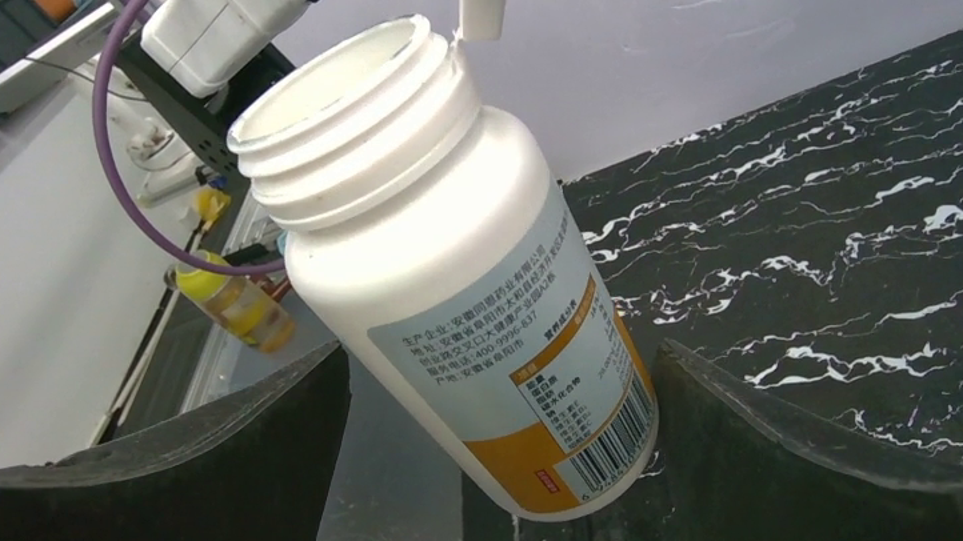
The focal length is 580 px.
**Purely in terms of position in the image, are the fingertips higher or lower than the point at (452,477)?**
higher

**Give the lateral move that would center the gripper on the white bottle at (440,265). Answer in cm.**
0.8 centimeters left

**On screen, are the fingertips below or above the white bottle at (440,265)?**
below

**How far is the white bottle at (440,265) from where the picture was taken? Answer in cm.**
8.4 centimeters

